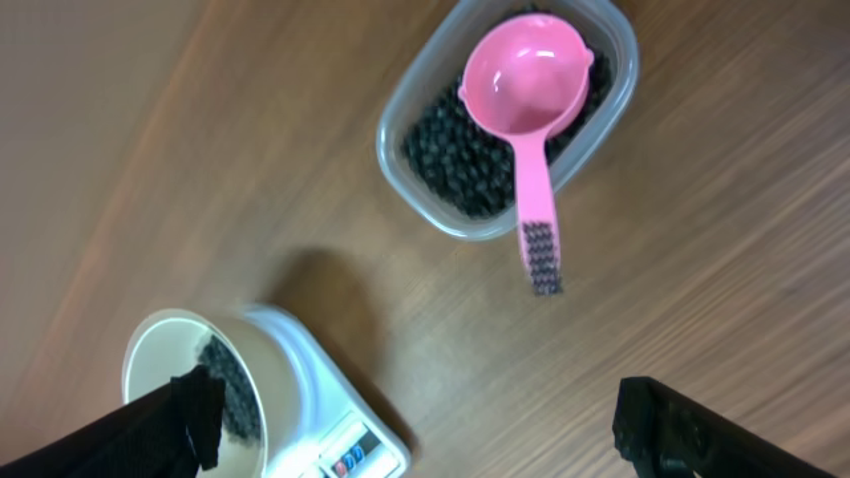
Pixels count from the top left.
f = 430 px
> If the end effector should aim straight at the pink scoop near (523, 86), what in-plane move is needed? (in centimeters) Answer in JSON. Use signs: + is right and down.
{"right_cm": 6.4, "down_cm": -4.6}
